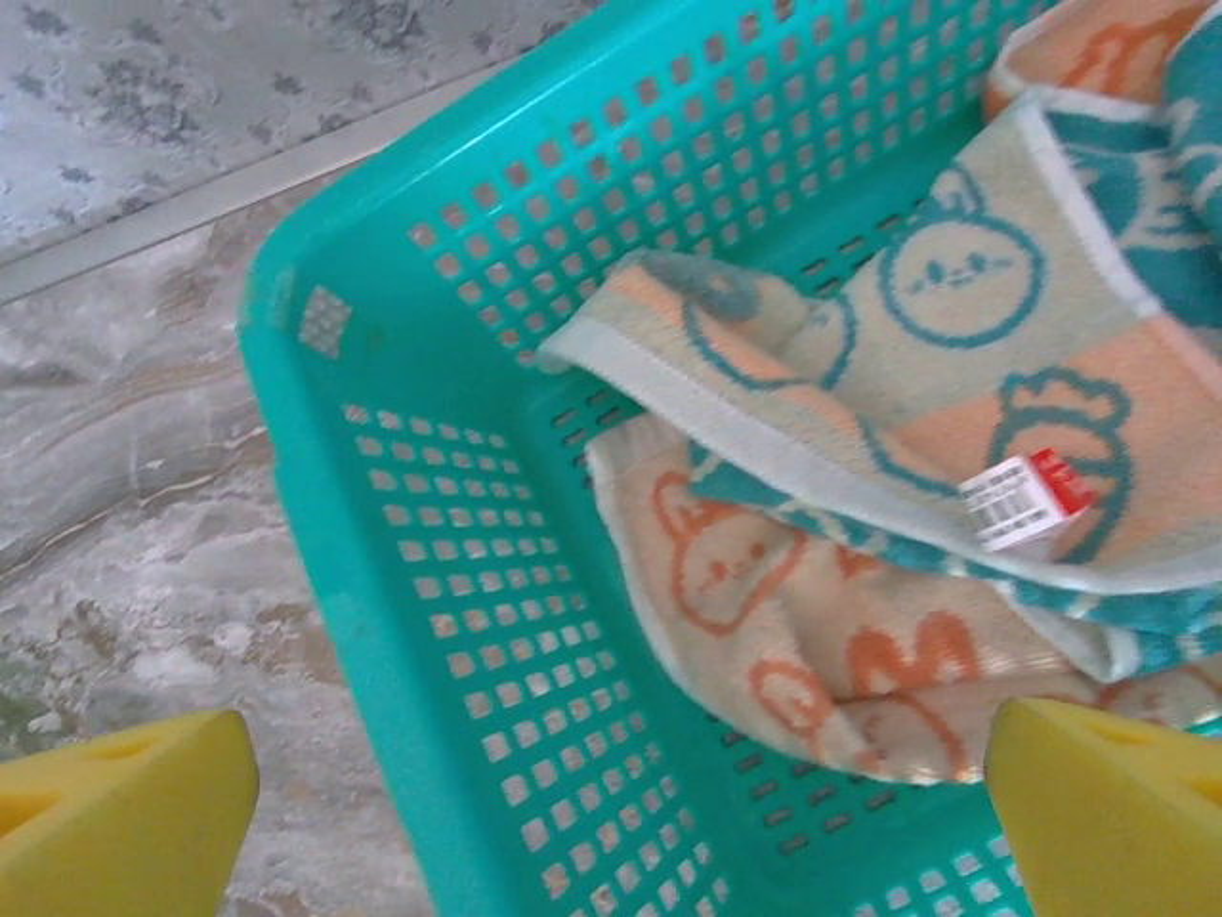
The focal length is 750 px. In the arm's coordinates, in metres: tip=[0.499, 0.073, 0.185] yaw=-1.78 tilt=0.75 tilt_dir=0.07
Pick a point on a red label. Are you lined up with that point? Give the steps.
Red label: pixel (1058, 476)
Spot straight below the gripper: (738, 697)
Gap right in the picture ≈ 0.086 m
Gap up in the picture ≈ 0.052 m
Picture right, in the arm's axes = (cos(yaw), sin(yaw)) = (cos(-1.78), sin(-1.78)) = (-0.208, -0.978)
Picture up, in the arm's axes = (-sin(yaw), cos(yaw)) = (0.978, -0.208)
Move = gap right · picture right + gap up · picture up = 0.086 · (-0.208, -0.978) + 0.052 · (0.978, -0.208) = (0.033, -0.095) m
Target = tip + move = (0.499, 0.073) + (0.033, -0.095) = (0.532, -0.022) m
Length of the move = √(0.033² + (-0.095)²) = 0.101 m
Lined up (within 0.02 m)? 0.101 ≥ 0.02, so no
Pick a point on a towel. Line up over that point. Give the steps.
Towel: pixel (1012, 329)
Spot straight below the gripper: (738, 697)
Gap right in the picture ≈ 0.090 m
Gap up in the picture ≈ 0.105 m
Picture right, in the arm's axes = (cos(yaw), sin(yaw)) = (cos(-1.78), sin(-1.78)) = (-0.208, -0.978)
Picture up, in the arm's axes = (-sin(yaw), cos(yaw)) = (0.978, -0.208)
Move = gap right · picture right + gap up · picture up = 0.090 · (-0.208, -0.978) + 0.105 · (0.978, -0.208) = (0.084, -0.110) m
Target = tip + move = (0.499, 0.073) + (0.084, -0.110) = (0.583, -0.037) m
Length of the move = √(0.084² + (-0.110)²) = 0.138 m
Lined up before moving (within 0.02 m)? 0.138 ≥ 0.02, so no
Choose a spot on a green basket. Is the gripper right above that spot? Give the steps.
Green basket: pixel (766, 134)
Spot straight below the gripper: (738, 697)
Gap right in the picture ≈ 0.024 m
Gap up in the picture ≈ 0.168 m
Picture right, in the arm's axes = (cos(yaw), sin(yaw)) = (cos(-1.78), sin(-1.78)) = (-0.208, -0.978)
Picture up, in the arm's axes = (-sin(yaw), cos(yaw)) = (0.978, -0.208)
Move = gap right · picture right + gap up · picture up = 0.024 · (-0.208, -0.978) + 0.168 · (0.978, -0.208) = (0.159, -0.058) m
Target = tip + move = (0.499, 0.073) + (0.159, -0.058) = (0.658, 0.015) m
Length of the move = √(0.159² + (-0.058)²) = 0.169 m
Lined up (within 0.02 m)? 0.169 ≥ 0.02, so no
